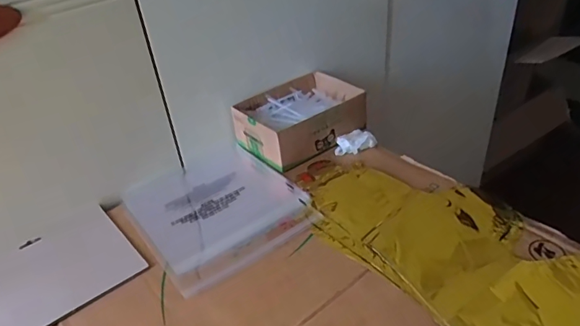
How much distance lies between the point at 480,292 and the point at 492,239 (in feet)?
0.275

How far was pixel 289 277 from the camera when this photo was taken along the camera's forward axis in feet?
1.672

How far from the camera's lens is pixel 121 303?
50.9 cm

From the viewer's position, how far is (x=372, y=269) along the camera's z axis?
515 mm

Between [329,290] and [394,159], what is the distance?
270 mm

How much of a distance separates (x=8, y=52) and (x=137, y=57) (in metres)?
0.180

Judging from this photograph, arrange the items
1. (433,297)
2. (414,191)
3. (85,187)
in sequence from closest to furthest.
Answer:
(433,297) → (414,191) → (85,187)

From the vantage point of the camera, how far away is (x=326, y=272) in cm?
51.2

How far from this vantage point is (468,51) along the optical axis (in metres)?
1.350

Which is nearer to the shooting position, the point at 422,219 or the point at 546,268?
the point at 546,268

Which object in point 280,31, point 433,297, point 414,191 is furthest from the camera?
point 280,31

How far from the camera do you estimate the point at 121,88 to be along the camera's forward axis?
2.428ft

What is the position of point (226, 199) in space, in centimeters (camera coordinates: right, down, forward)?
(-9.1, 5.3, 64.4)

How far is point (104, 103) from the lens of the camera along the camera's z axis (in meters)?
0.736

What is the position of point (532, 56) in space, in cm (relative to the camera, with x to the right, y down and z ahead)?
(79.6, -35.1, 148.1)

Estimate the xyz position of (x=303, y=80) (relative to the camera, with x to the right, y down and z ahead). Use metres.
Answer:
(0.025, -0.147, 0.803)

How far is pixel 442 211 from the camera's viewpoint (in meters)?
0.577

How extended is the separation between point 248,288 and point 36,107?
0.451 metres

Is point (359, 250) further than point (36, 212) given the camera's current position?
No

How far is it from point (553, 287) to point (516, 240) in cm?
8.0

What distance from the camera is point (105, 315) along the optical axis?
49.9cm

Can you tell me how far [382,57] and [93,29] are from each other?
541 millimetres

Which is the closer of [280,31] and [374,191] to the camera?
[374,191]
